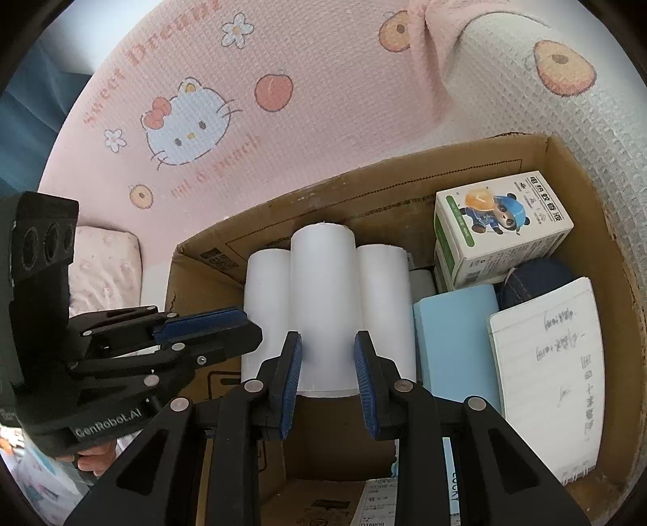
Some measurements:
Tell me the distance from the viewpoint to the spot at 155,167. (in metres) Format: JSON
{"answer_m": 0.366}
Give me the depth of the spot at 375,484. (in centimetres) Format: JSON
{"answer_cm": 17.1}
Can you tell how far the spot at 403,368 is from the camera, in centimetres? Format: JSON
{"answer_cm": 13.7}
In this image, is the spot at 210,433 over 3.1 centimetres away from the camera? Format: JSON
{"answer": true}
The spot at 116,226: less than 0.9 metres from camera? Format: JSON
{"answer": true}
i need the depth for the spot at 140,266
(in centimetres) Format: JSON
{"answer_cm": 52.2}
